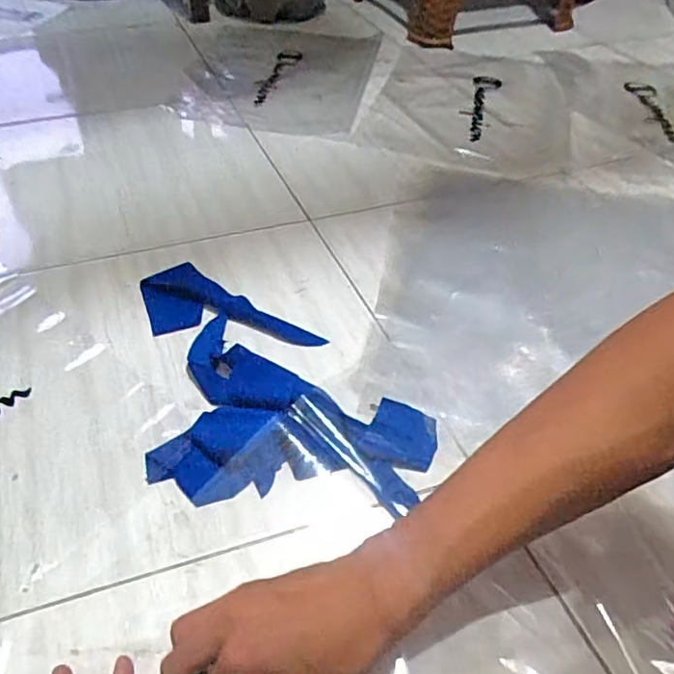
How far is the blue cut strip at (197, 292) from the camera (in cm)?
60.0
